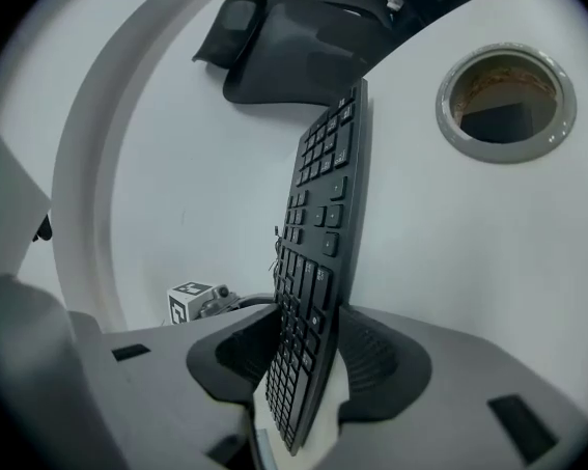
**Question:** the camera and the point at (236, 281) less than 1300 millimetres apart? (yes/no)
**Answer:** Yes.

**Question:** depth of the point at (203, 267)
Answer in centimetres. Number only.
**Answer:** 52.2

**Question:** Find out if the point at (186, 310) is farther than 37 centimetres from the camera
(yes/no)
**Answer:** No.

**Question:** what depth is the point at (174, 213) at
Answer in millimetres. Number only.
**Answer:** 462

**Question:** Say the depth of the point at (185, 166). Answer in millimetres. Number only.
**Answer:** 441

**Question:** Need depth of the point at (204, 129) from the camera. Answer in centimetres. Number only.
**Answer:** 42.9

